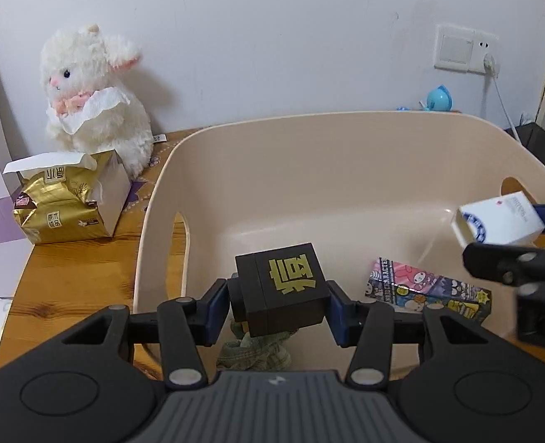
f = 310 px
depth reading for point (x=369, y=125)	255 millimeters
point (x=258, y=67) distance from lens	448 millimeters
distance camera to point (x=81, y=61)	299 millimeters
